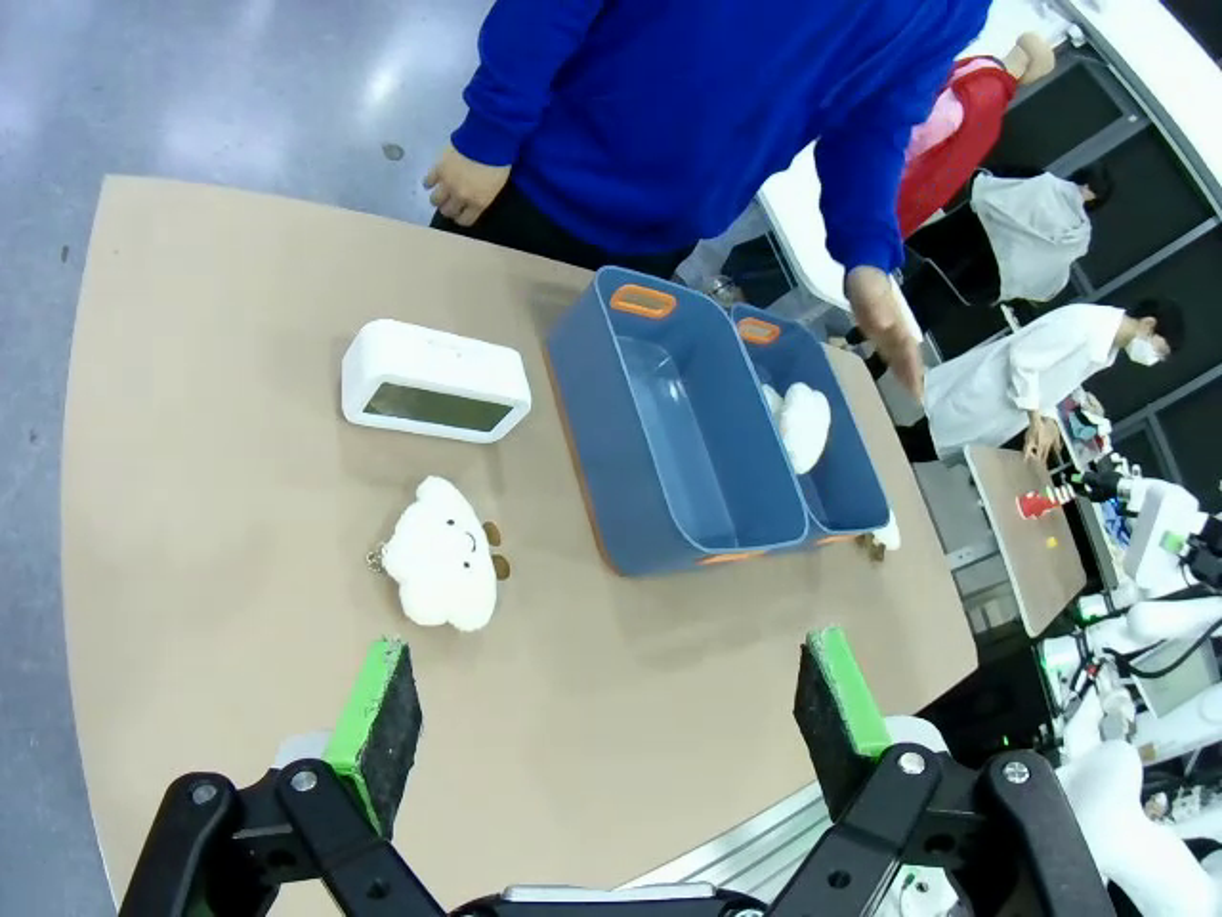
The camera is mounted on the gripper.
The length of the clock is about 14.4 cm.
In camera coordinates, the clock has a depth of 46.5 cm.
